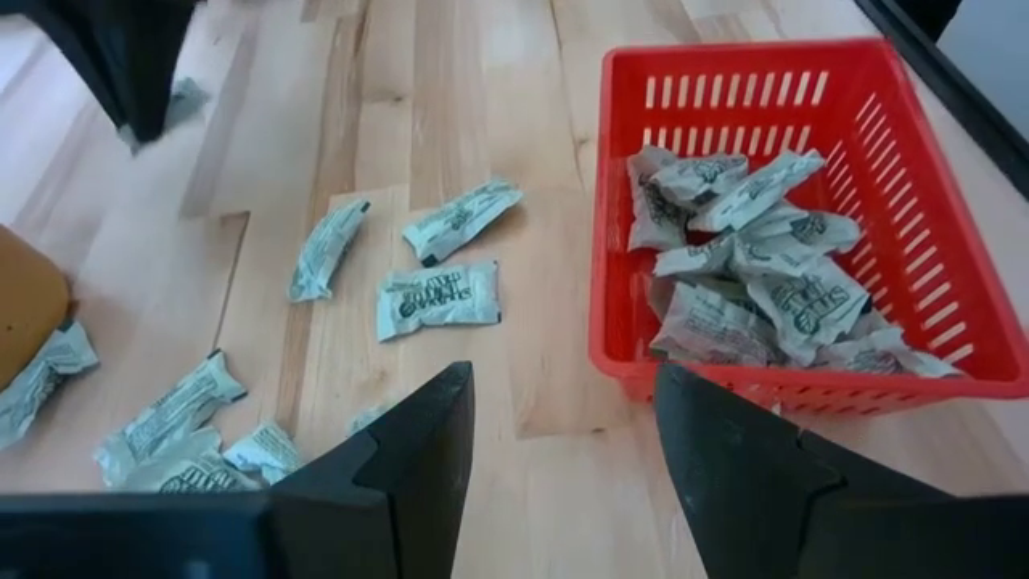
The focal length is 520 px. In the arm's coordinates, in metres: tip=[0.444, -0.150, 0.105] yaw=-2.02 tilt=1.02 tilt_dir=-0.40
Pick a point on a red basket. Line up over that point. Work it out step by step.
Red basket: at (756, 98)
Where the gripper would land: (567, 507)
Gap right in the picture: about 0.090 m
Gap up in the picture: about 0.153 m
Picture right, in the arm's axes = (cos(yaw), sin(yaw)) = (cos(-2.02), sin(-2.02)) = (-0.434, -0.901)
Picture up, in the arm's axes = (-sin(yaw), cos(yaw)) = (0.901, -0.434)
Move = gap right * picture right + gap up * picture up = 0.090 * (-0.434, -0.901) + 0.153 * (0.901, -0.434) = (0.099, -0.147) m
Goal = tip + move = (0.444, -0.150) + (0.099, -0.147) = (0.543, -0.297) m
Length of the move = sqrt(0.099^2 + (-0.147)^2) = 0.177 m
Lined up before the move (within 0.02 m)? 0.177 >= 0.02, so no
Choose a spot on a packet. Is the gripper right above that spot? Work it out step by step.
Packet: at (447, 227)
Where the gripper would land: (567, 507)
Gap right in the picture: about -0.049 m
Gap up in the picture: about 0.120 m
Picture right, in the arm's axes = (cos(yaw), sin(yaw)) = (cos(-2.02), sin(-2.02)) = (-0.434, -0.901)
Picture up, in the arm's axes = (-sin(yaw), cos(yaw)) = (0.901, -0.434)
Move = gap right * picture right + gap up * picture up = -0.049 * (-0.434, -0.901) + 0.120 * (0.901, -0.434) = (0.129, -0.008) m
Goal = tip + move = (0.444, -0.150) + (0.129, -0.008) = (0.573, -0.158) m
Length of the move = sqrt(0.129^2 + (-0.008)^2) = 0.129 m
Lined up (within 0.02 m)? 0.129 >= 0.02, so no
